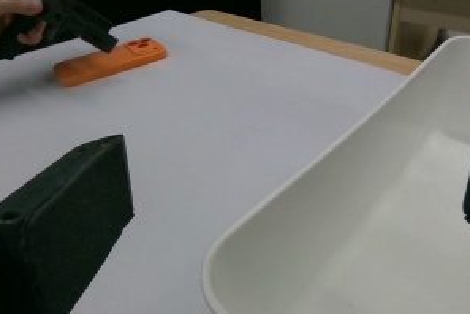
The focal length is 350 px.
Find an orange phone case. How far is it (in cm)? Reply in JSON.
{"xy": [79, 70], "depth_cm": 46.5}
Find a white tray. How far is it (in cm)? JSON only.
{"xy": [358, 241], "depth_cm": 22.7}
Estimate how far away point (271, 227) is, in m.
0.148
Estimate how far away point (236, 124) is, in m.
0.356
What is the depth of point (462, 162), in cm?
28.5
